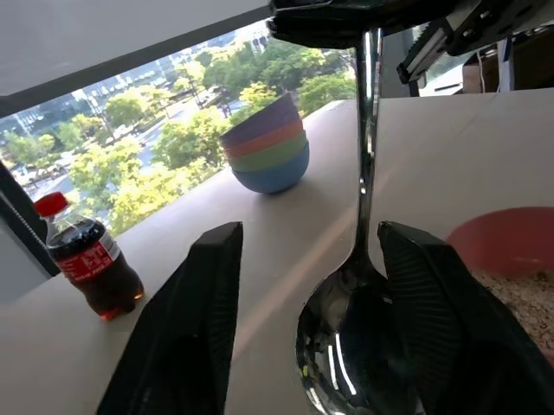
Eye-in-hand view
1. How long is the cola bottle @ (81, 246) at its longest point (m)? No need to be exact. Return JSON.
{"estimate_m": 0.15}
